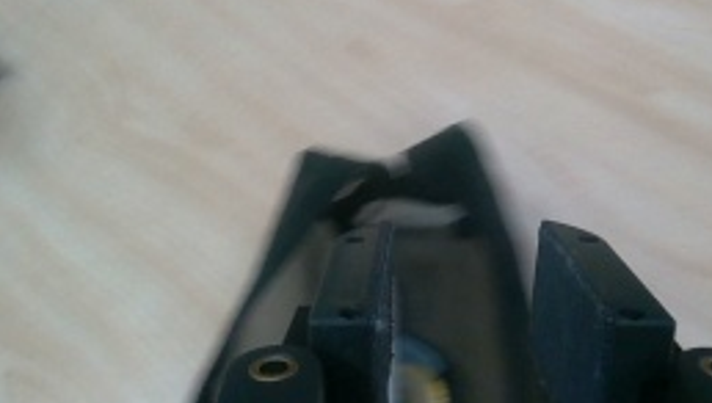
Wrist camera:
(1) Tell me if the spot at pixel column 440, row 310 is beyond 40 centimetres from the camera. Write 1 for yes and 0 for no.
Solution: 0
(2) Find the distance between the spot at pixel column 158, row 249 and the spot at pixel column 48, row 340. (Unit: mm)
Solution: Approximately 60 millimetres
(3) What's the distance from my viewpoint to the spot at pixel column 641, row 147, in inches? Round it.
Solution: Approximately 10 inches
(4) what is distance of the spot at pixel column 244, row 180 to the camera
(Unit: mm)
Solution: Approximately 292 millimetres
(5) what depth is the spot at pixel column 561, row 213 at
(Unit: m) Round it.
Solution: Approximately 0.25 metres
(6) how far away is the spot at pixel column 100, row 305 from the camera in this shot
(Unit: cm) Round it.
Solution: Approximately 27 centimetres
